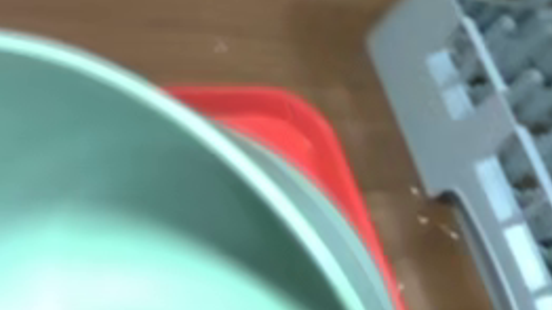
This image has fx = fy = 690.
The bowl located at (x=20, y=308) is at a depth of 14.8 centimetres.
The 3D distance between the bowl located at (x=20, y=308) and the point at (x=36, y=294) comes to 0.4 centimetres.
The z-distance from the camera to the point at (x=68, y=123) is 13.5 centimetres.
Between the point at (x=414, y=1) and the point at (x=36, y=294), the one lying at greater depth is the point at (x=414, y=1).
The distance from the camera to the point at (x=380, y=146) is 52.5 centimetres.
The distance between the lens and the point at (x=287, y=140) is 48.5 centimetres.
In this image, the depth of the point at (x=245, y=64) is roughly 51.0 centimetres.
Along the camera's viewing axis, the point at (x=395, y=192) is 50.7 centimetres out.
